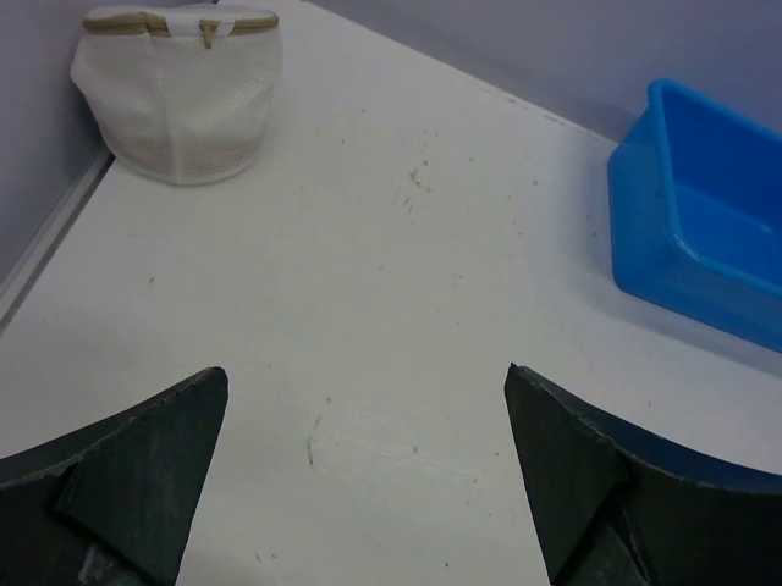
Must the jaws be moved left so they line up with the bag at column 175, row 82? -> yes
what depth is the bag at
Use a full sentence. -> In this image, the depth of the bag is roughly 39.0 centimeters.
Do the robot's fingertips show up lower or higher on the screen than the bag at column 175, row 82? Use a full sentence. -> The robot's fingertips are lower in the picture.
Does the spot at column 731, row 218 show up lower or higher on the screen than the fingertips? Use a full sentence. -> The spot at column 731, row 218 is higher in the photo.
